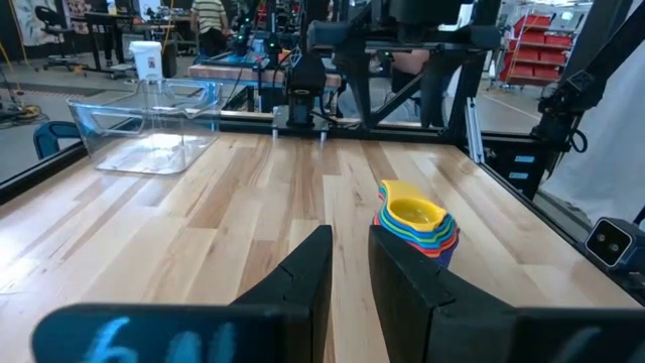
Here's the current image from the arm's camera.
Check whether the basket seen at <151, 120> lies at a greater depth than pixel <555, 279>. Yep
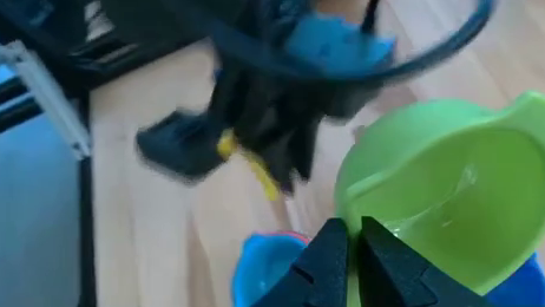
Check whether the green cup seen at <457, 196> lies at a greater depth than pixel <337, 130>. Nope
